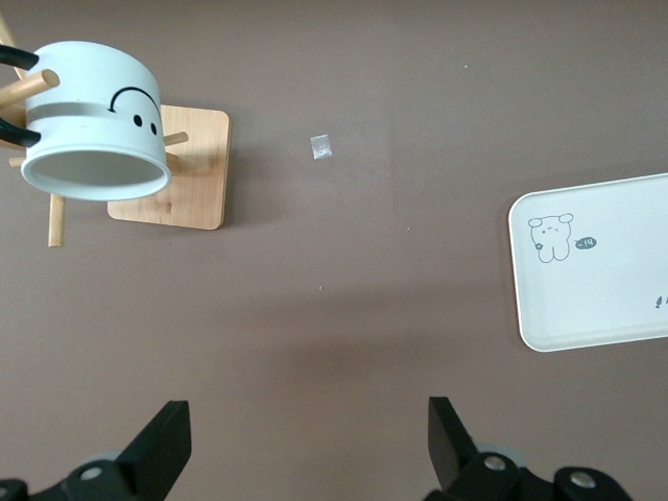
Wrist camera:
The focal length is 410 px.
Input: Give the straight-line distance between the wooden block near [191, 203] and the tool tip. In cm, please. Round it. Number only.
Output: 45
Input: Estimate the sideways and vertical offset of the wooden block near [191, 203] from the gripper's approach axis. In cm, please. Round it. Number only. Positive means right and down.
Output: -19, -10
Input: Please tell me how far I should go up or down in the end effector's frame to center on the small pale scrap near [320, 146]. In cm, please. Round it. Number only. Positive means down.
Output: -17
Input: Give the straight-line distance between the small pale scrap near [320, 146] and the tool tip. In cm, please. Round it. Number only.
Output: 43
